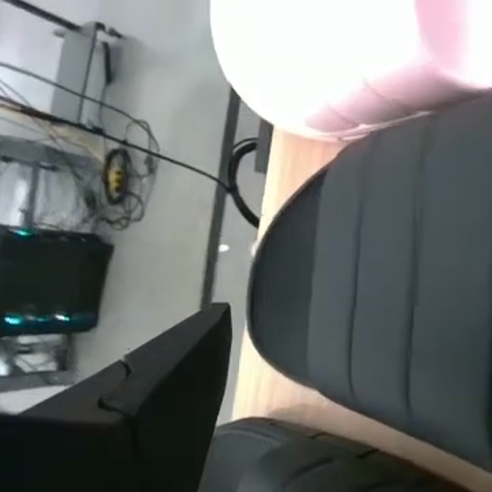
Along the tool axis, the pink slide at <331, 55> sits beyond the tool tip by 60 mm.
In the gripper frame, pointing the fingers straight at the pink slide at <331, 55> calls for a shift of 3 mm to the left and 66 mm up.
